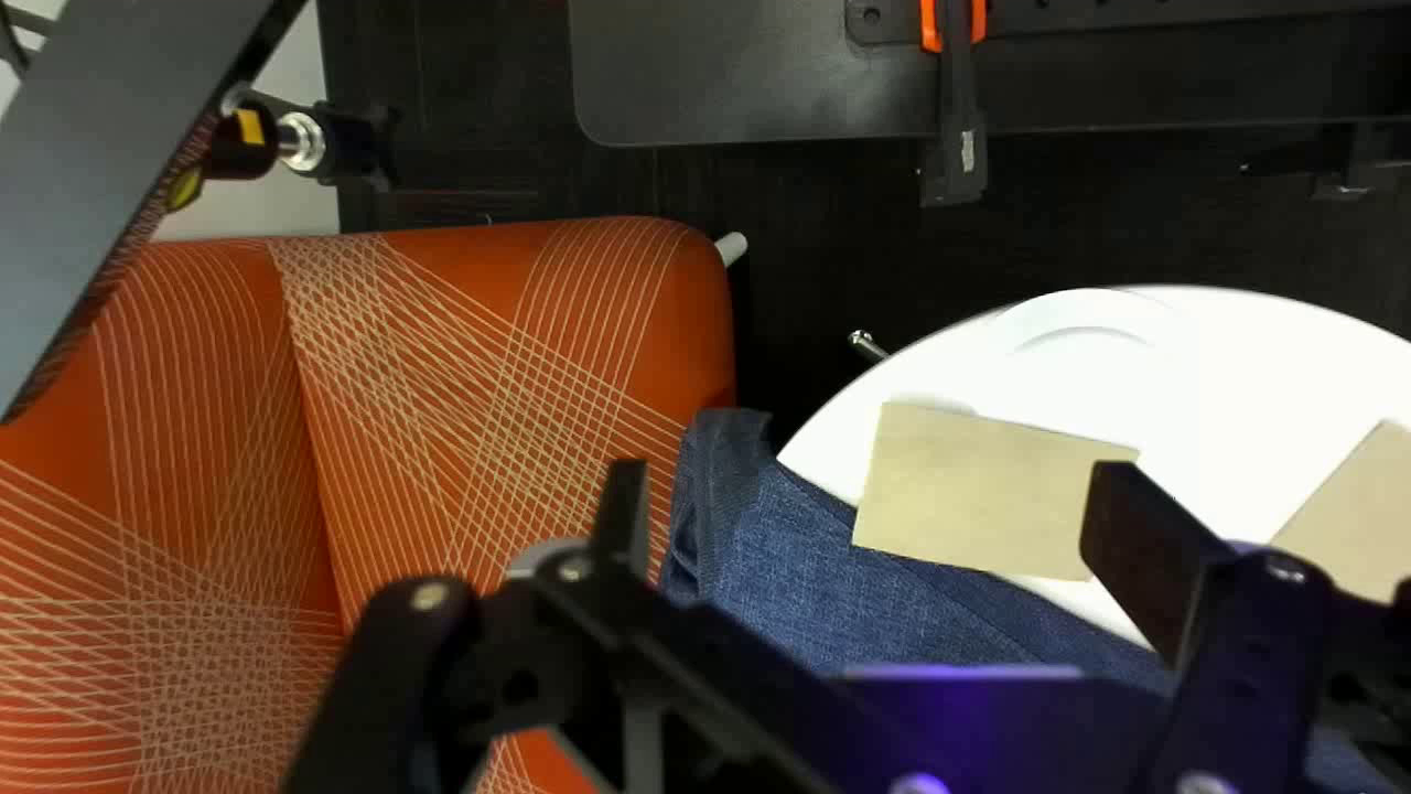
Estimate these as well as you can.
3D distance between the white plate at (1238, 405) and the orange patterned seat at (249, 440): 0.872 metres
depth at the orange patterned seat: 0.837 metres
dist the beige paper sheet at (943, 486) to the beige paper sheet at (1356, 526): 0.258 metres
